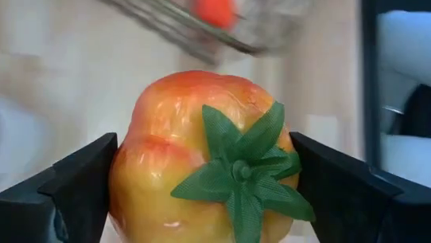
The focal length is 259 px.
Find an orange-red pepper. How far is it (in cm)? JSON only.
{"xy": [199, 158], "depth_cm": 8.6}
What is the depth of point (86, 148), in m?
0.090
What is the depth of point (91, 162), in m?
0.080
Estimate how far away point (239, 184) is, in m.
0.081
